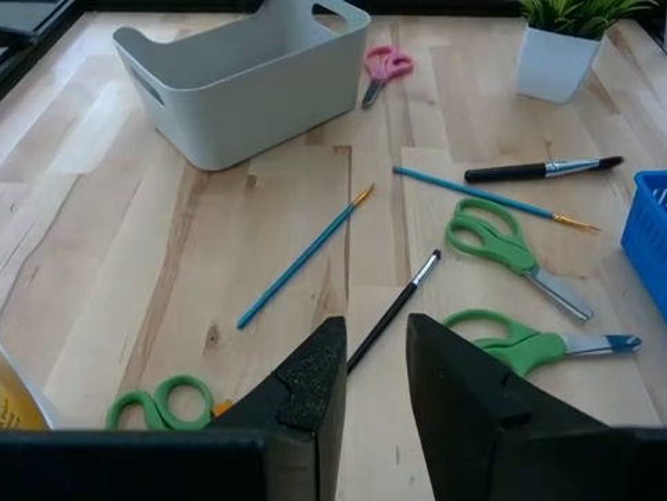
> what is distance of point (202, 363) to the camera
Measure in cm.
26.9
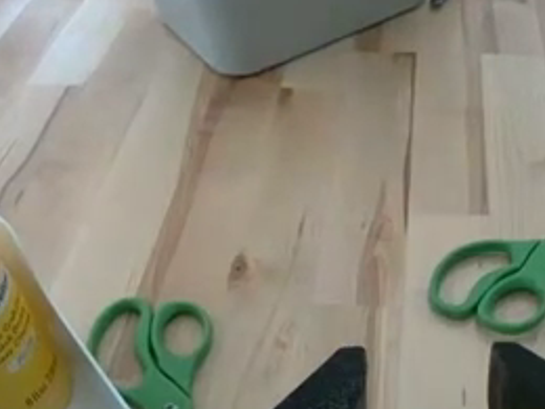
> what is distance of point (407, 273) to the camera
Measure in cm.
33.0
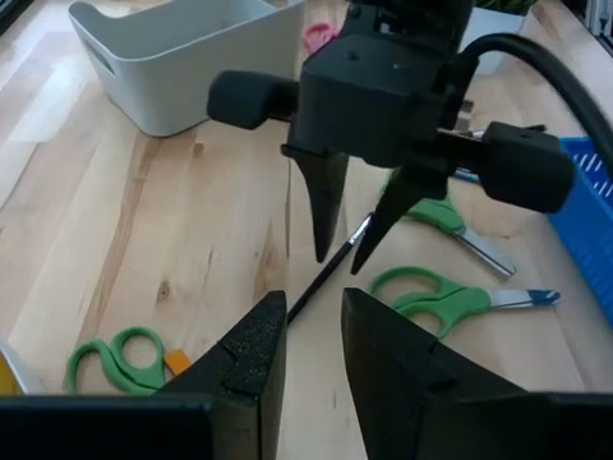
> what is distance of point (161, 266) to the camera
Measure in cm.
28.6
